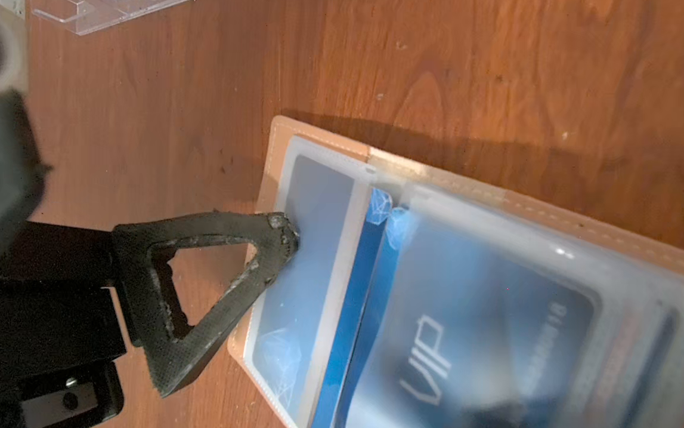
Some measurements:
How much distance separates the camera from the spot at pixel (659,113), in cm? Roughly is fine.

9

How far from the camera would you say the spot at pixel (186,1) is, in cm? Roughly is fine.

22

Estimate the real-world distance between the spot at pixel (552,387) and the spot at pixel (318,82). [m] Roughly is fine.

0.12

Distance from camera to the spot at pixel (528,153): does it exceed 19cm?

No

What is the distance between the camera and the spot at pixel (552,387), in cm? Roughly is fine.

9

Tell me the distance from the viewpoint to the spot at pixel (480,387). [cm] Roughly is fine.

10

